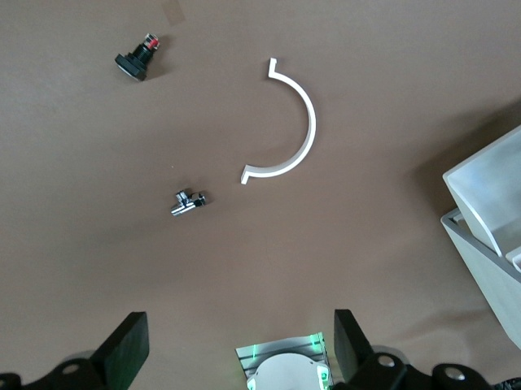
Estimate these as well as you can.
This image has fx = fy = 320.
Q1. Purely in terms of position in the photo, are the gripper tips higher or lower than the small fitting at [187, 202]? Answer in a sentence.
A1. In the photo, the gripper tips appear lower than the small fitting at [187, 202].

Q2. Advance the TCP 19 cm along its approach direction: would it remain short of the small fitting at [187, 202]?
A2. yep

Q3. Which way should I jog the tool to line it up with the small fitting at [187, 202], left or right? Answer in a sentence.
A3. To bring the tool in line with the small fitting at [187, 202], nudge it left.

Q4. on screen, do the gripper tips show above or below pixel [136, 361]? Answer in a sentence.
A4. In the picture, the gripper tips are above pixel [136, 361].

